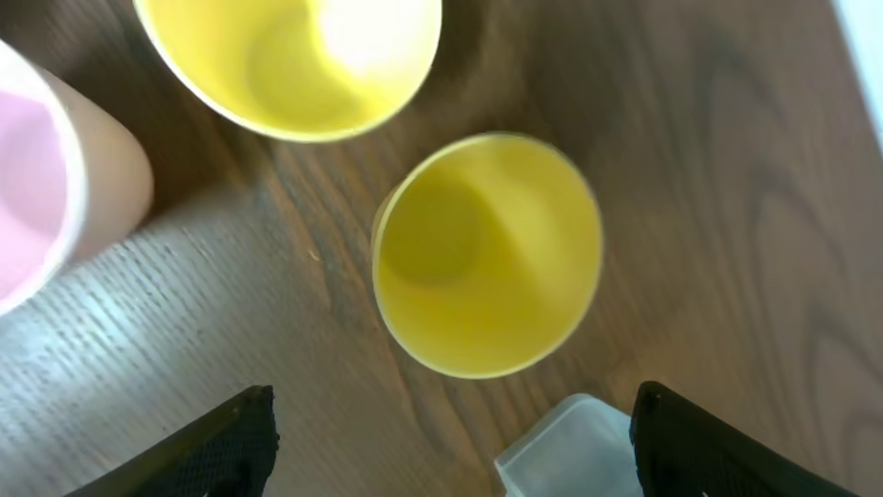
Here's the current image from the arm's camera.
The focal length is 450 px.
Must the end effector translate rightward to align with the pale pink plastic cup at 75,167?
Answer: no
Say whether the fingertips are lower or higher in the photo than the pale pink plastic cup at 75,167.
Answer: lower
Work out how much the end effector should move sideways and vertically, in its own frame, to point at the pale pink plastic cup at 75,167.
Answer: left 3.5 inches; up 1.7 inches
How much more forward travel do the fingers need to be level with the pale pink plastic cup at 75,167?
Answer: roughly 1.3 inches
